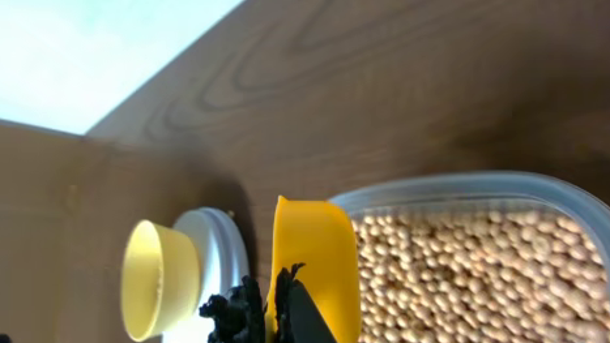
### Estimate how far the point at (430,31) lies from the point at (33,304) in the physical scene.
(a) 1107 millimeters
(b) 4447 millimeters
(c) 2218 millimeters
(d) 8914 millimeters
a

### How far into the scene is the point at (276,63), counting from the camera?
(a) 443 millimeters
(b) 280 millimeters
a

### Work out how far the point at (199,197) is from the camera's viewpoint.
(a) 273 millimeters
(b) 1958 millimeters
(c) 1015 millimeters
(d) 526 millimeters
d

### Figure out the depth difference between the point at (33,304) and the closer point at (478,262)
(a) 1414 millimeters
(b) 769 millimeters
b

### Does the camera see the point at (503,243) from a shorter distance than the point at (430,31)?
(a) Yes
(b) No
a

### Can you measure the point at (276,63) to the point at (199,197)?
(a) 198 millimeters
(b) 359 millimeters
a

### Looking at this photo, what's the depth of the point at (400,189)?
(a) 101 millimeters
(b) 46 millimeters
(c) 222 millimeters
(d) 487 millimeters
c

